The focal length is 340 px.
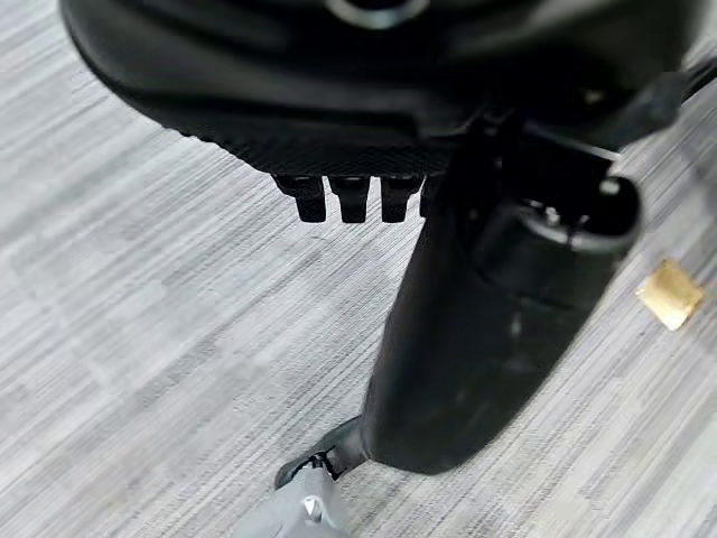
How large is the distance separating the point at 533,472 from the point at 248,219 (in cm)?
68.5

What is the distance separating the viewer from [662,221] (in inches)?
28.49

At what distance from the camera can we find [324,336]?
23.68 inches

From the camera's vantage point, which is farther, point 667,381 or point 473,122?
point 667,381

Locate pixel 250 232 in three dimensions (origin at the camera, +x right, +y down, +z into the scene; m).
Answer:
(-0.232, -0.091, 0.629)

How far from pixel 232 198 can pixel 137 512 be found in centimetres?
53.4

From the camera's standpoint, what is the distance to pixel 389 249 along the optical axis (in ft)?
2.129

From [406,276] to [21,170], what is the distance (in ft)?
2.873

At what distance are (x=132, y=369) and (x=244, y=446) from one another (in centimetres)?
22.6

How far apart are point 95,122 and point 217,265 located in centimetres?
37.3

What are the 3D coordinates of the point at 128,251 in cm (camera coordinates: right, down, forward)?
(-43.7, -5.3, 59.9)

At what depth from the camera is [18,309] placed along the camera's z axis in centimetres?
56.2

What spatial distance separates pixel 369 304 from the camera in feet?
2.041

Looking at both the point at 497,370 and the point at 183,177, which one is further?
the point at 183,177

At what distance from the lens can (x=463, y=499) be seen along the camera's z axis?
57.0 centimetres

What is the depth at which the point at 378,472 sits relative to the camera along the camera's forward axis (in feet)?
1.847

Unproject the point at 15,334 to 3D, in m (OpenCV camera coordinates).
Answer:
(-0.598, 0.088, 0.554)

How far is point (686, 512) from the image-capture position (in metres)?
0.603

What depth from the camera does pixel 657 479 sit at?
0.611 metres

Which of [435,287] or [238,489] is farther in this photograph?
[238,489]
